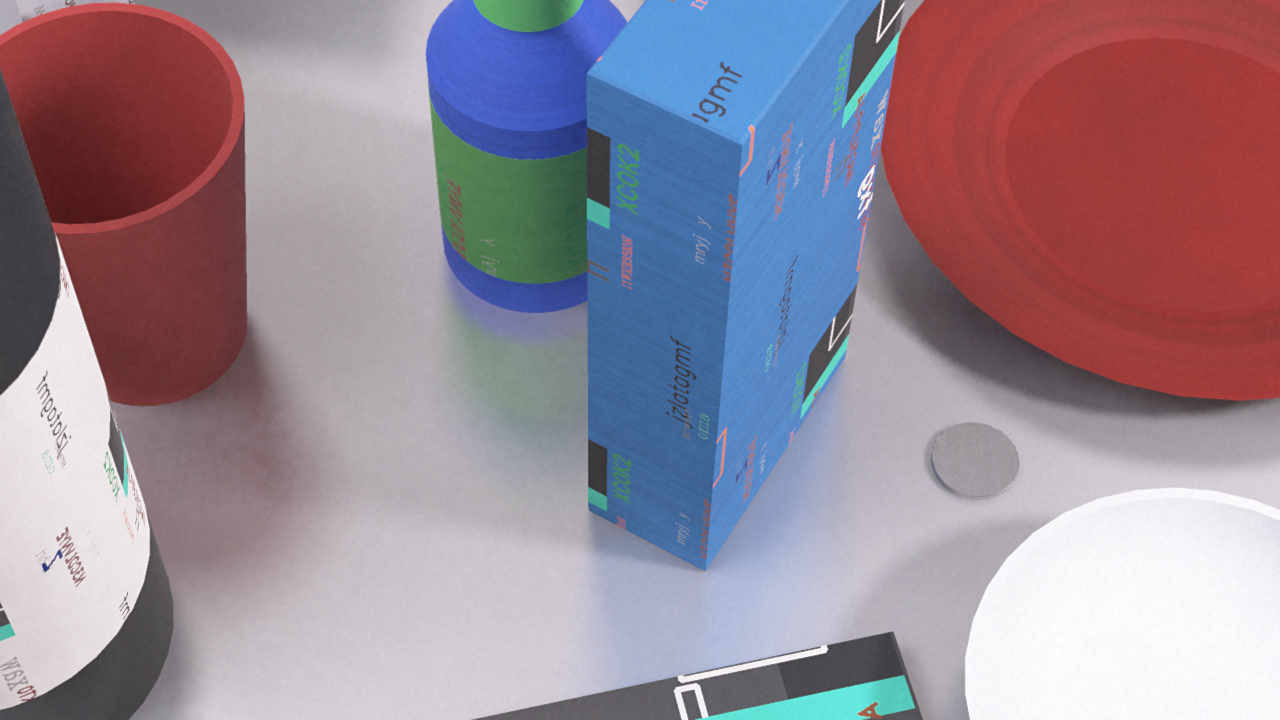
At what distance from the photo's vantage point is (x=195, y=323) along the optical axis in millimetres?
612

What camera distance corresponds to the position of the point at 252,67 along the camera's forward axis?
0.714 metres

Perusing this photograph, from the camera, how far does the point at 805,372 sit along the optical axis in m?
0.614

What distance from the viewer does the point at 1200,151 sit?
696 millimetres

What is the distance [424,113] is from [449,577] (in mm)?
166

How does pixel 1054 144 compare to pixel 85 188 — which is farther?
pixel 1054 144

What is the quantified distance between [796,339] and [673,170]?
0.116 meters

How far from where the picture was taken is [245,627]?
602 mm

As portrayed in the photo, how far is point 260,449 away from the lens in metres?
0.634

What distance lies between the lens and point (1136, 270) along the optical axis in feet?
2.196

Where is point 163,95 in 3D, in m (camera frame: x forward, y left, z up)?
(0.617, 0.132, 0.073)

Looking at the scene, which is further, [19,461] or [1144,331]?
[1144,331]

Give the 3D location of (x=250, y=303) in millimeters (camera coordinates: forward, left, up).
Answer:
(662, 115, 17)

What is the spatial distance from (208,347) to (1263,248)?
31.5 centimetres

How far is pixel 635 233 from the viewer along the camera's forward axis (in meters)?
0.507

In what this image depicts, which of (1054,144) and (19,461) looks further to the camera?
(1054,144)

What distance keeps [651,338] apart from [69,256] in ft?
0.495
